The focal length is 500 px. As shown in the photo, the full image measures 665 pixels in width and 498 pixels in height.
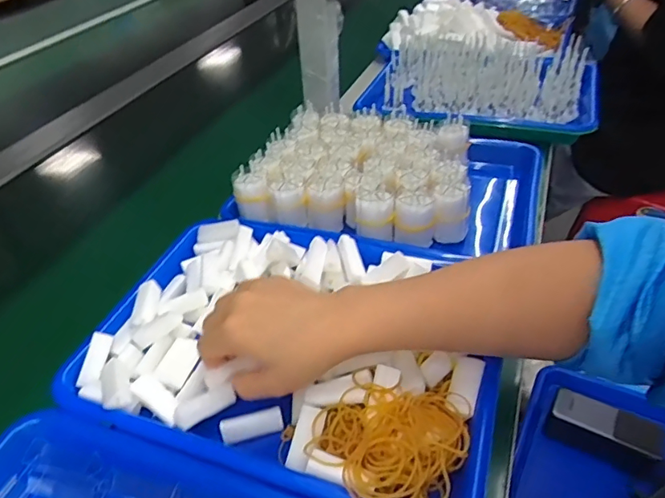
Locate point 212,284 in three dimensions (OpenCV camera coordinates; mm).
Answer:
(-112, 33, 463)

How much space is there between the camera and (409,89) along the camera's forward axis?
2.822 feet

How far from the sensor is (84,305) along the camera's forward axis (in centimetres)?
146.8

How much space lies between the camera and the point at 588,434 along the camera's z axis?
0.646 meters

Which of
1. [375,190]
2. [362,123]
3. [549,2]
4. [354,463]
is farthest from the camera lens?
[549,2]

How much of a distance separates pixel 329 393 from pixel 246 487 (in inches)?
3.38

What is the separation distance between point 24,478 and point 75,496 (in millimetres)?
43

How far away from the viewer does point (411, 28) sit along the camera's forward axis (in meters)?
1.039

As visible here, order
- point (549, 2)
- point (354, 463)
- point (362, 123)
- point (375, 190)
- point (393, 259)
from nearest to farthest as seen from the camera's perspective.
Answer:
point (354, 463), point (393, 259), point (375, 190), point (362, 123), point (549, 2)

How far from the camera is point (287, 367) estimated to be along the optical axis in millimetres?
333

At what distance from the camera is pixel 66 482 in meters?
0.342

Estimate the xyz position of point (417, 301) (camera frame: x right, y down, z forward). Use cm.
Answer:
(5.5, 3.4, 32.7)

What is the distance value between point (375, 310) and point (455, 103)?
508 mm

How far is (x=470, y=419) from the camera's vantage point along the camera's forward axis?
0.357 m

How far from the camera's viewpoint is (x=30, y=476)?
344 mm

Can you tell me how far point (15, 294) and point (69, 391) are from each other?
124.6cm

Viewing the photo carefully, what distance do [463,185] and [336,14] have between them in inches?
12.71

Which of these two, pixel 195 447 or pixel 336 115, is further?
pixel 336 115

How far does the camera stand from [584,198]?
115.4cm

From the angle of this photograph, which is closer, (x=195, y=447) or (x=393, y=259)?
(x=195, y=447)

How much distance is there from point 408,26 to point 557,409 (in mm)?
780

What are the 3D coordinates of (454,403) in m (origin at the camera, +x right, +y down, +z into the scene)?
(0.086, 0.110, 0.358)
